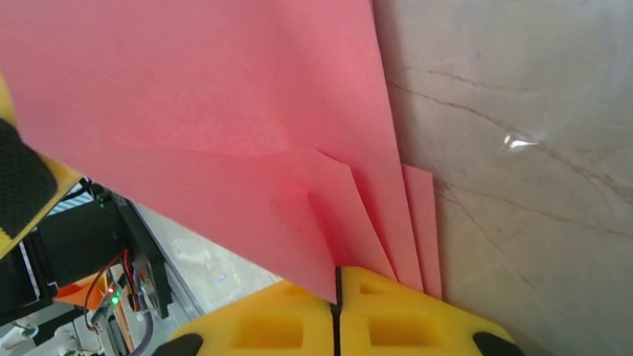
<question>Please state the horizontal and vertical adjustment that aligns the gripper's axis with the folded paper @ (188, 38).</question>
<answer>Left: 1 in / up: 2 in.</answer>
